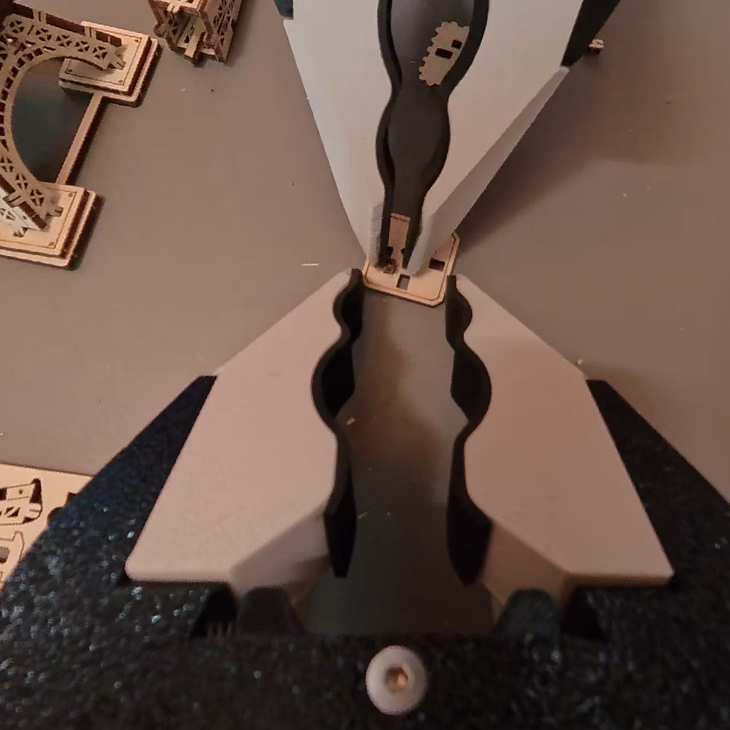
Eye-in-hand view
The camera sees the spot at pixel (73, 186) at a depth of 16 cm.
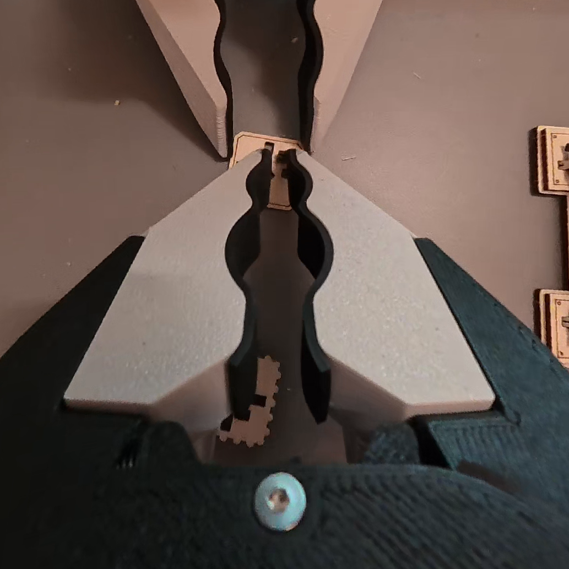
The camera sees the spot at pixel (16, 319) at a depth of 15 cm.
